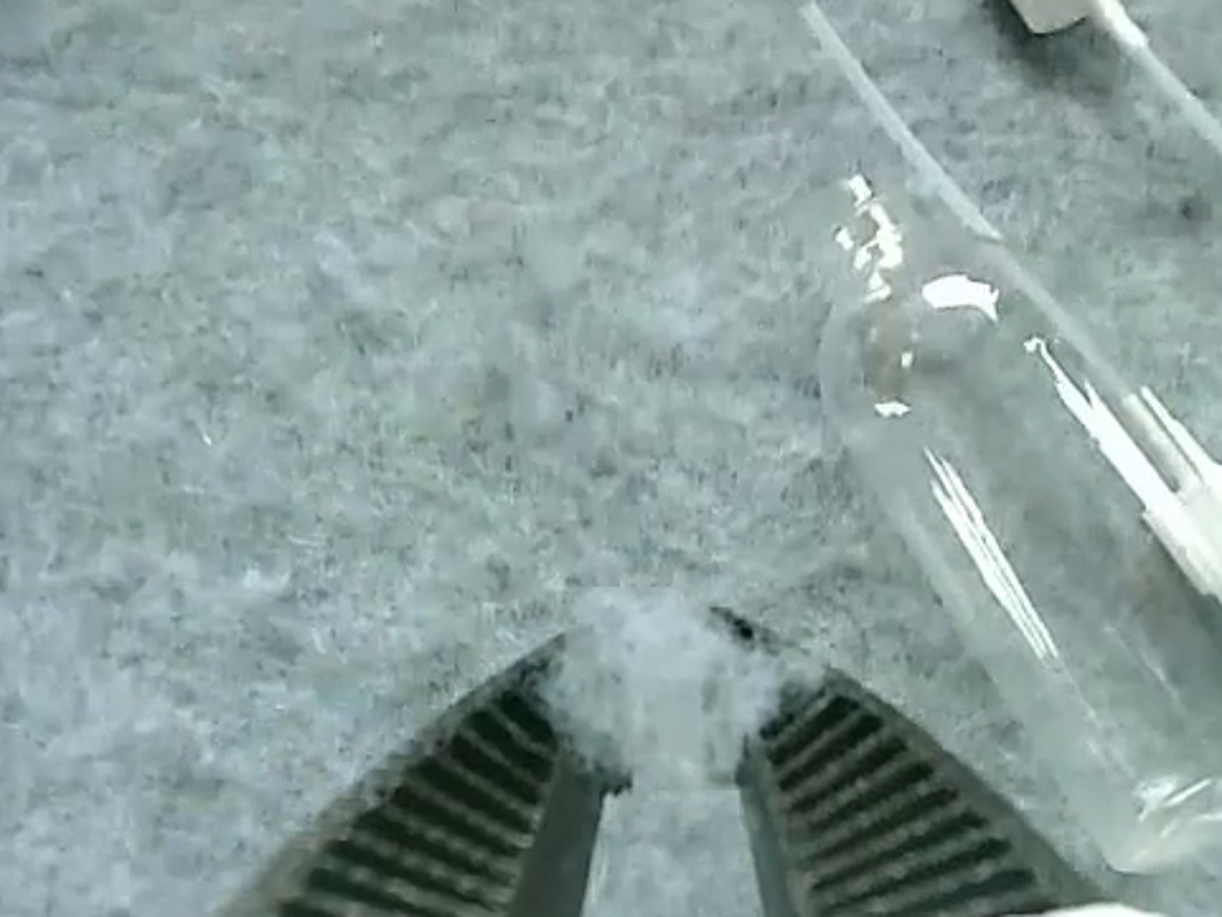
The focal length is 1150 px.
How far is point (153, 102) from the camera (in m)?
0.223
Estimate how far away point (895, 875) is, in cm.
9.1
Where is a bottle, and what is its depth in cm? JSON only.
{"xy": [1187, 717], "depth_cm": 18.6}
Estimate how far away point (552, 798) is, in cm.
10.7
